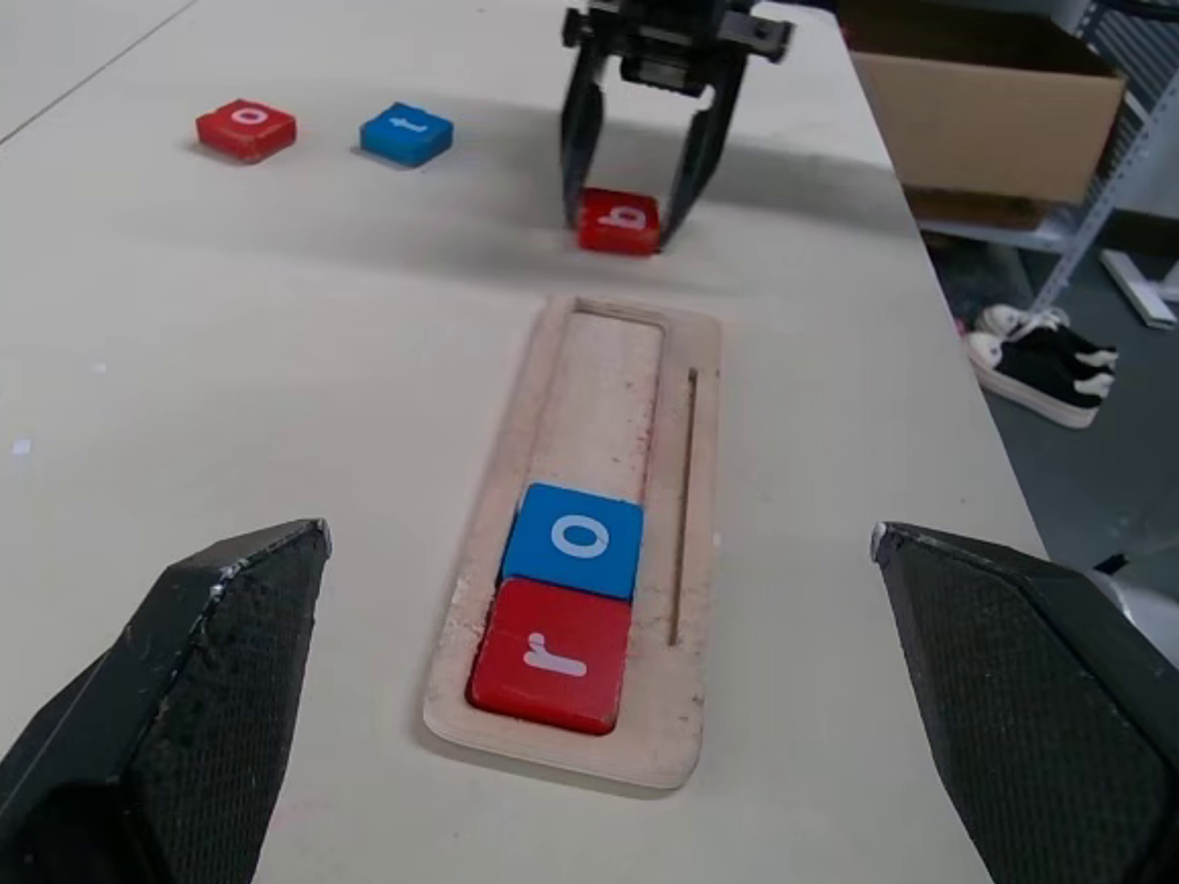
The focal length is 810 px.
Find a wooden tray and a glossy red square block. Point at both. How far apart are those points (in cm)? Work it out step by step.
Wooden tray: pixel (613, 416), depth ≈ 23.9 cm
Glossy red square block: pixel (550, 667), depth ≈ 17.3 cm
Difference in the image plane ≈ 6.4 cm
Depth difference = 23.9 − 17.3 = 6.6 cm
Total distance = √(difference in the image plane² + depth difference²) = √(6.4² + 6.6²) = 9.2 cm
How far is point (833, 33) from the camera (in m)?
0.54
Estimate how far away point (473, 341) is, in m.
0.26
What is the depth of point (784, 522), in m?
0.22
